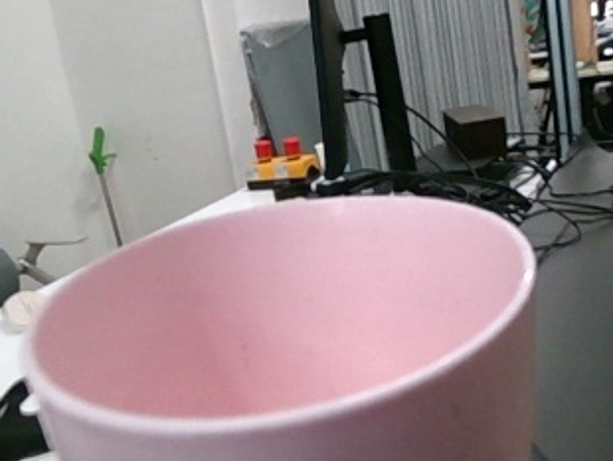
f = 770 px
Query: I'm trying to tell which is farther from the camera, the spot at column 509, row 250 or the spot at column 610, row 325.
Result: spot at column 610, row 325
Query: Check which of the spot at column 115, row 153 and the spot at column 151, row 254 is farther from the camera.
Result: spot at column 115, row 153
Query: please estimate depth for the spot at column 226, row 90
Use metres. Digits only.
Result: 2.47
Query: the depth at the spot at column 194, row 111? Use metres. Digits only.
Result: 2.54
